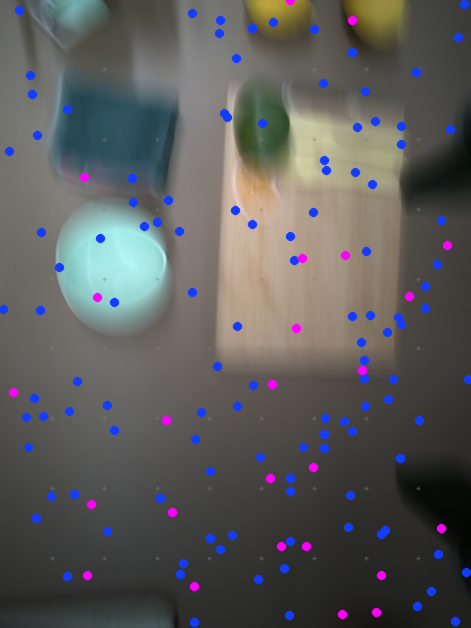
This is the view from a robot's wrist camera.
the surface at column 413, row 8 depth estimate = 593 millimeters
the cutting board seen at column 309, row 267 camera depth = 577 millimeters
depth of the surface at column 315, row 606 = 615 millimeters
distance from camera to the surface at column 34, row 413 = 554 millimeters
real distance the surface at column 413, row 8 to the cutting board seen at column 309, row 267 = 384 millimeters
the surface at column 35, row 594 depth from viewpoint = 564 millimeters
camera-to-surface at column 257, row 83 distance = 570 millimeters
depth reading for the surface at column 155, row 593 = 584 millimeters
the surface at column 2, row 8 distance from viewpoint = 526 millimeters
